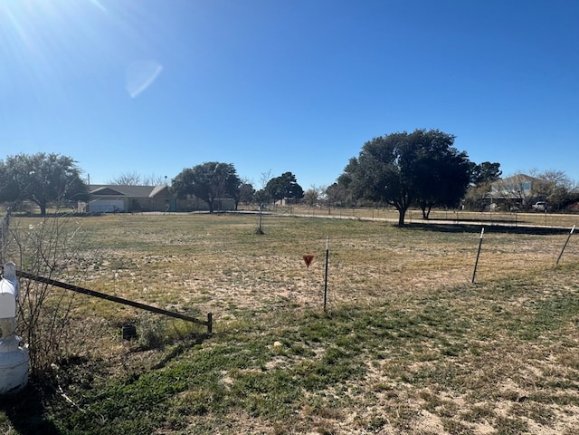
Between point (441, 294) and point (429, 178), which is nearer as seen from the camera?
point (441, 294)

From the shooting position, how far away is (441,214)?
2197 inches

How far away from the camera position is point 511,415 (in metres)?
3.28

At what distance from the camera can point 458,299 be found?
768 centimetres

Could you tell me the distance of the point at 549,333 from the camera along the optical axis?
18.2ft

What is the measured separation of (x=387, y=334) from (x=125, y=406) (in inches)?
150

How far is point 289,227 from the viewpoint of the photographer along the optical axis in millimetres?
29172

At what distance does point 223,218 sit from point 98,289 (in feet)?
110

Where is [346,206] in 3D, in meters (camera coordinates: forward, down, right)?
(74.38, -2.47, 12.35)

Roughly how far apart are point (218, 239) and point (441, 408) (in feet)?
55.8

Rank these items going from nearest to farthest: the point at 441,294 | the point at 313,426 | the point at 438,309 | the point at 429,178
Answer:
the point at 313,426
the point at 438,309
the point at 441,294
the point at 429,178

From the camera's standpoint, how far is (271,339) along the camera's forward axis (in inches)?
203

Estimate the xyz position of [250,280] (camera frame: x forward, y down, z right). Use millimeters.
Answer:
(9391, 1734, -1086)

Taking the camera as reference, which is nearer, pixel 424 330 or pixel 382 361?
pixel 382 361

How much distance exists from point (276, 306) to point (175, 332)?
2321 mm

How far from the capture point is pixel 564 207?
56.2m

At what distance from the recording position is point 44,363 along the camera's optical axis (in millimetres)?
3699

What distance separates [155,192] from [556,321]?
72.9 metres

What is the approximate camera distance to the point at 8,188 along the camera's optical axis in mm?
43500

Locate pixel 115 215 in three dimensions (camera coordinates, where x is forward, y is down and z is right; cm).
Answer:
(4644, -31, -2376)

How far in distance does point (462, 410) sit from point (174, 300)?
5.75 meters

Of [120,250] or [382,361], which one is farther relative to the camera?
[120,250]

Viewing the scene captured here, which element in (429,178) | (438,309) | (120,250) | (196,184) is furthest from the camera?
(196,184)
